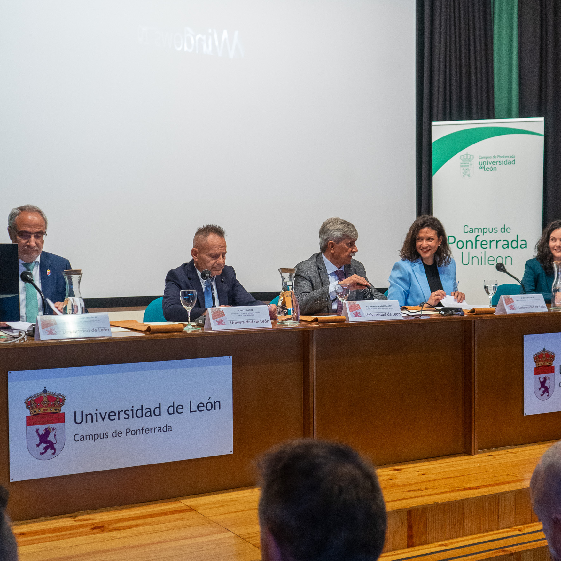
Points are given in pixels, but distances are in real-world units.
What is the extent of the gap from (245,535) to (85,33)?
10.4 feet

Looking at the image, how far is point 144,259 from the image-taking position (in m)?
4.28

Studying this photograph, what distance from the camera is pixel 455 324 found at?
8.97 ft

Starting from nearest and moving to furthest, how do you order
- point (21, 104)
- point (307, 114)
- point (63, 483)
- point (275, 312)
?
point (63, 483) < point (275, 312) < point (21, 104) < point (307, 114)

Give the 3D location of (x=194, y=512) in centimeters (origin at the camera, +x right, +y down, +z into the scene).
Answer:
(-27, 73, 217)

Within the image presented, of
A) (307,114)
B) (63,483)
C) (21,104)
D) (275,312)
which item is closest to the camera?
(63,483)

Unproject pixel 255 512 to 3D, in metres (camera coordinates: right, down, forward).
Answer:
(-0.08, 0.73, 2.17)

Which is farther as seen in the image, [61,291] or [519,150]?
[519,150]

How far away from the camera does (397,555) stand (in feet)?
6.93

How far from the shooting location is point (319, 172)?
4778 millimetres

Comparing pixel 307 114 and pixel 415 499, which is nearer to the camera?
pixel 415 499

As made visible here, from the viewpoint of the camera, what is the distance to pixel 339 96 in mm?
4837

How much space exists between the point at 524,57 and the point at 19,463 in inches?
183

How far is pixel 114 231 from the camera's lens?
419 cm

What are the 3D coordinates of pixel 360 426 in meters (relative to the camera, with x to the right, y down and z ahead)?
(0.30, 0.54, 2.54)

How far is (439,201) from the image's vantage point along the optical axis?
503cm

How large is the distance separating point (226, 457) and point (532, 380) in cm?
133

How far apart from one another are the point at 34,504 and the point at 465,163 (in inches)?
151

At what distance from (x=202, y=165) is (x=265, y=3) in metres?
1.18

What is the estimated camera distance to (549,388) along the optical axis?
287 cm

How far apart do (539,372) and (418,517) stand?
3.27 ft

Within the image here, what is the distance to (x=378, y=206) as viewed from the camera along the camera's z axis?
4991 millimetres
